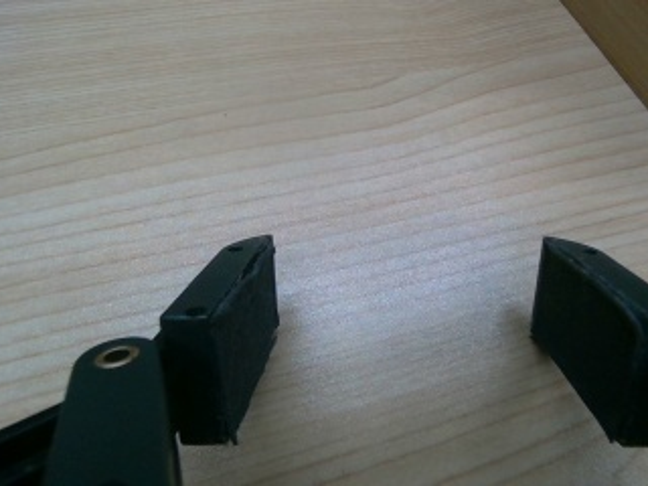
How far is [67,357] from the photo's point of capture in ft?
0.36

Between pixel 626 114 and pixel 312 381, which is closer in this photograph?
pixel 312 381

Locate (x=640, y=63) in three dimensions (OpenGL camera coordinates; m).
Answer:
(0.106, 0.060, -0.137)

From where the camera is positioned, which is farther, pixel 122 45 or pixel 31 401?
pixel 122 45

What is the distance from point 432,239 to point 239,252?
0.06 metres

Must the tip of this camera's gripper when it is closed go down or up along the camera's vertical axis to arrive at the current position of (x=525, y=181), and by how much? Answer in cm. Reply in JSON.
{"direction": "up", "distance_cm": 2.6}

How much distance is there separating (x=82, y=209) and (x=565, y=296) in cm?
12.8

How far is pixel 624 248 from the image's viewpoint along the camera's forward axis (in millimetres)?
114

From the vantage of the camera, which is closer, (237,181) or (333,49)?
(237,181)

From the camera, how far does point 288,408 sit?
0.10 m

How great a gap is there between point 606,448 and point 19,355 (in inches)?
5.41

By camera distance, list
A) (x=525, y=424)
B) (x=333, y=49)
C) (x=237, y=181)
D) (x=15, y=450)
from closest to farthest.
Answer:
(x=15, y=450) → (x=525, y=424) → (x=237, y=181) → (x=333, y=49)

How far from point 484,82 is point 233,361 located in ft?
0.42

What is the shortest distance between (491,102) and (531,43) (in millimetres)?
37

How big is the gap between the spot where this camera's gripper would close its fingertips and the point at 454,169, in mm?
40

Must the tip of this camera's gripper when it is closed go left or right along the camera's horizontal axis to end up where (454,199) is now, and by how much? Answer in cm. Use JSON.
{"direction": "right", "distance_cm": 1.8}

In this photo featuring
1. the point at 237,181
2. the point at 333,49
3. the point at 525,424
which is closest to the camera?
the point at 525,424

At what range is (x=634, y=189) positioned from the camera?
0.12 m

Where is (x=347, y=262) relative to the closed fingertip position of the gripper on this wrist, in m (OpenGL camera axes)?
(-0.014, 0.002, -0.006)

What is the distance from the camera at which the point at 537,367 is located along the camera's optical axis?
0.329 ft

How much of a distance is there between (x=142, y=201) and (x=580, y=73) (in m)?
0.15

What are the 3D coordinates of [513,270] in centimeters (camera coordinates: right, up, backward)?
(5.1, -0.7, -11.3)

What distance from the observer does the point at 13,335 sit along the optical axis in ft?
0.38

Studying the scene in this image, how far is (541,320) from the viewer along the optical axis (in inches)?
3.68

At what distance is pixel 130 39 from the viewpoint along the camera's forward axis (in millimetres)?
170

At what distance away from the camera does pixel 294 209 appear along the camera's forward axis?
12.7cm

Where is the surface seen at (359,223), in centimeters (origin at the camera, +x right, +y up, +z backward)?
(1.0, 0.5, -12.3)
